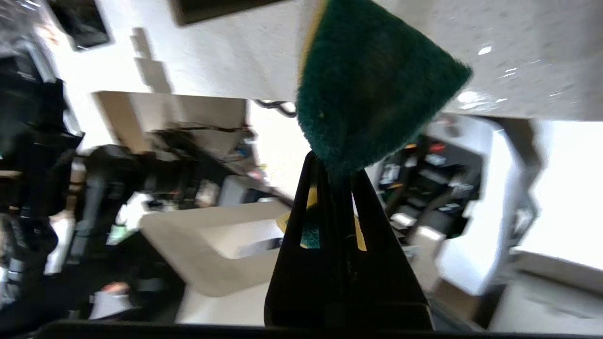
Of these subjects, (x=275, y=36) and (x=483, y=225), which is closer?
(x=275, y=36)

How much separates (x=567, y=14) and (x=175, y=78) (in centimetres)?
50.8

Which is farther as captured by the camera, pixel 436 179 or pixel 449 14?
pixel 436 179

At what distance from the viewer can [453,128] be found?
2.768ft

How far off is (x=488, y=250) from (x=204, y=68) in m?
0.81

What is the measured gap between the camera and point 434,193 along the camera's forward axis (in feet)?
2.82

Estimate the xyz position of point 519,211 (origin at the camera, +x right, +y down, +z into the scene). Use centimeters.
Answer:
(56.4, 10.6, 79.2)

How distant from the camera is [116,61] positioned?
2.205ft

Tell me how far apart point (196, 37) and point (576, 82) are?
1.376 feet

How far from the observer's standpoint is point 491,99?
21.0cm

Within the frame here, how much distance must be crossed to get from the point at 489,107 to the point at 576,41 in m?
0.06

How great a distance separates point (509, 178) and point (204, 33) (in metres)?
0.77

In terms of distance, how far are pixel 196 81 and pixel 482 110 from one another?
1.311 ft

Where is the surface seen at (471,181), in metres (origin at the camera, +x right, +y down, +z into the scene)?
(0.442, 0.028, 0.799)

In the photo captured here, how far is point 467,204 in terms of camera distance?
843 mm

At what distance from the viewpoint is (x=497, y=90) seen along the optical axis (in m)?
0.20

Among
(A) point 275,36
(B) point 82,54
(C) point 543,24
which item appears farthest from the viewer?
(B) point 82,54

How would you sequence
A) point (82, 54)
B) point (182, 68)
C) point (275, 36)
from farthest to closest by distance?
1. point (82, 54)
2. point (182, 68)
3. point (275, 36)

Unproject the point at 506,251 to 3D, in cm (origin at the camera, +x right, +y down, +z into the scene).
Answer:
(53.9, 21.4, 80.6)

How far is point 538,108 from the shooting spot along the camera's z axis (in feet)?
0.64

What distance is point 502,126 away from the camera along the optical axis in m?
0.78

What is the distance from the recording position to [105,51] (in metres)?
0.69

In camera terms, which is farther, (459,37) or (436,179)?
(436,179)
